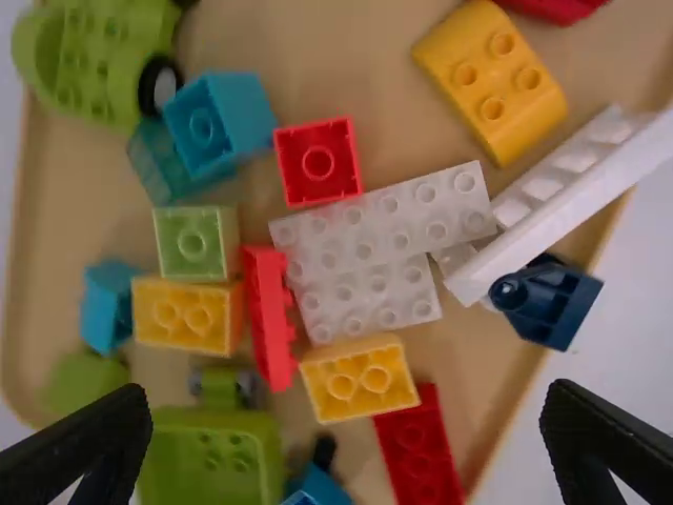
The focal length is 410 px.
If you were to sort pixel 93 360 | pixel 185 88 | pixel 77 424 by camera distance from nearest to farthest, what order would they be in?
1. pixel 77 424
2. pixel 185 88
3. pixel 93 360

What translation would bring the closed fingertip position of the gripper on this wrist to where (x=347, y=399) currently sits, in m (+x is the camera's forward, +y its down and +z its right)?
(0.093, 0.031, 0.000)

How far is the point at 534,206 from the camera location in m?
0.151

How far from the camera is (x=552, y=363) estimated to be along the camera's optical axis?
7.77 inches

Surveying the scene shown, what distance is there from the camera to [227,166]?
0.174 m

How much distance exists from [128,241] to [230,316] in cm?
7.9

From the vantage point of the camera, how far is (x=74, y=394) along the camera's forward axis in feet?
0.695

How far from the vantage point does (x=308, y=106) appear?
7.28 inches

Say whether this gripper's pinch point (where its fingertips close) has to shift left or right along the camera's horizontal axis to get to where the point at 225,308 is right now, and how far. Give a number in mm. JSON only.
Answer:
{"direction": "left", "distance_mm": 53}

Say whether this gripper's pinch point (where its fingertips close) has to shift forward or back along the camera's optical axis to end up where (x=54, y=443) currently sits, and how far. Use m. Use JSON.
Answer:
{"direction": "back", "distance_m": 0.029}

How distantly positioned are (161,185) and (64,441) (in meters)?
0.137

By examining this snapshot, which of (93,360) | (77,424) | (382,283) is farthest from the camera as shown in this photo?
(93,360)

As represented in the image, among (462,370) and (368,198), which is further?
(462,370)

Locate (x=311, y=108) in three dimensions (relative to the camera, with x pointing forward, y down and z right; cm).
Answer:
(18.5, -6.7, -1.5)

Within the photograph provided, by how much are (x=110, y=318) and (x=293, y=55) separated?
149mm

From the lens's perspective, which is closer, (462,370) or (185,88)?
(185,88)

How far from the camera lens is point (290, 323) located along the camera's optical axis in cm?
18.6

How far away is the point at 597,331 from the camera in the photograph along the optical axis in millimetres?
191

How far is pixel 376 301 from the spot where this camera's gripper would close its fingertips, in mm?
94

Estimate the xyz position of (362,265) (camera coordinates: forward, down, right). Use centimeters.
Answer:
(18.4, 0.4, 0.7)

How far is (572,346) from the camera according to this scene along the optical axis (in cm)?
19.5

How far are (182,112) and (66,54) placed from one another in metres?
0.056

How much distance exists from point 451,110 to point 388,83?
30 millimetres

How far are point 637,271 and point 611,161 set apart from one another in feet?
0.242

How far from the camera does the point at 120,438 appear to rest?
0.271 feet

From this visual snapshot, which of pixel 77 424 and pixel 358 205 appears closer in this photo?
pixel 77 424

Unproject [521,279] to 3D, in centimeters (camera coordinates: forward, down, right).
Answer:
(15.5, 0.9, 6.7)
